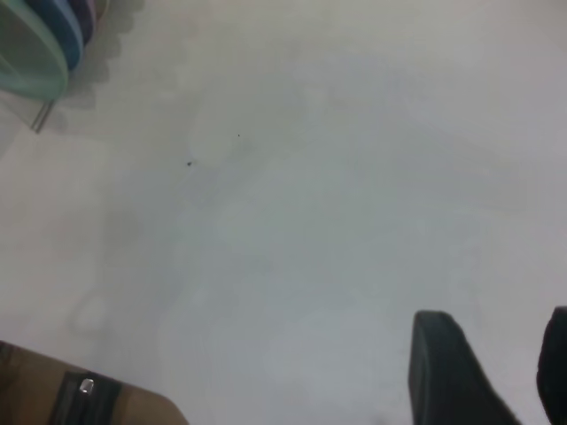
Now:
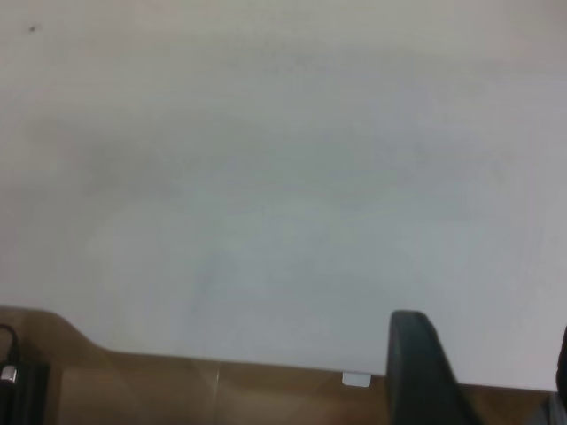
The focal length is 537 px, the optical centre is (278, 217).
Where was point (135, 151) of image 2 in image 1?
[249, 285]
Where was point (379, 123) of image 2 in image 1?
[450, 300]
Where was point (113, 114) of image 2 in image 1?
[238, 251]
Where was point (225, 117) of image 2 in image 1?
[324, 269]
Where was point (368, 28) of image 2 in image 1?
[453, 215]
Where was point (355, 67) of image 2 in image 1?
[437, 247]
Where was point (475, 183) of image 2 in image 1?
[524, 371]
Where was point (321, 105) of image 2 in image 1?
[403, 275]
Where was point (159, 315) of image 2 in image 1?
out of view
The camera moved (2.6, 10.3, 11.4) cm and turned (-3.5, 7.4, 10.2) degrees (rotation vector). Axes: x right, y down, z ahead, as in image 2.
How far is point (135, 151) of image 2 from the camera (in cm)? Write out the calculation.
Match in image 1: (249, 285)
Lens distortion: small
Corrected for the turn = (249, 285) rotated by (3.5, -7.4, -10.2) degrees = (189, 263)
Disparity in y = 263 - 151 = 112 px
Pixels from centre = 263 - 217 = 46 px
Depth = (focal length * move down - pixels from centre * move ahead) / disparity = (537 * 10.3 - 46 * 11.4) / 112 = (5531.1 - 524.4) / 112 = 5006.7 / 112 = 44.7 cm
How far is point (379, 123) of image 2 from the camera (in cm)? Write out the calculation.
Match in image 1: (450, 300)
Lens distortion: small
Corrected for the turn = (450, 300) rotated by (3.5, -7.4, -10.2) degrees = (384, 240)
Disparity in y = 240 - 123 = 117 px
Pixels from centre = 240 - 217 = 23 px
Depth = (focal length * move down - pixels from centre * move ahead) / disparity = (537 * 10.3 - 23 * 11.4) / 117 = (5531.1 - 262.2) / 117 = 5268.9 / 117 = 45.0 cm
